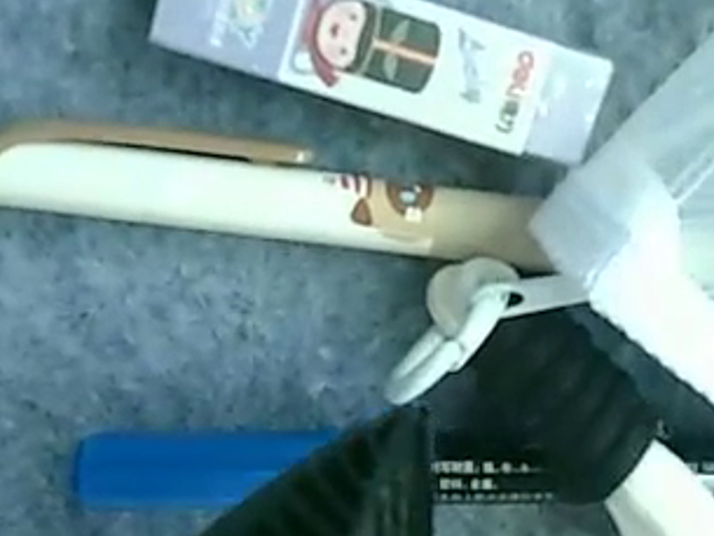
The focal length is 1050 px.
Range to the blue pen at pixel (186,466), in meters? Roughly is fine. About 0.17m
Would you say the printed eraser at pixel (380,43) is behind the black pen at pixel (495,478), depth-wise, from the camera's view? Nope
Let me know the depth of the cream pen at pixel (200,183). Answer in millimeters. About 156mm
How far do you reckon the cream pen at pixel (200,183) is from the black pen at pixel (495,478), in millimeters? About 65mm
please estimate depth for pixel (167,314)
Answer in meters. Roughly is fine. About 0.17m
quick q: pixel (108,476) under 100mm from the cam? Nope
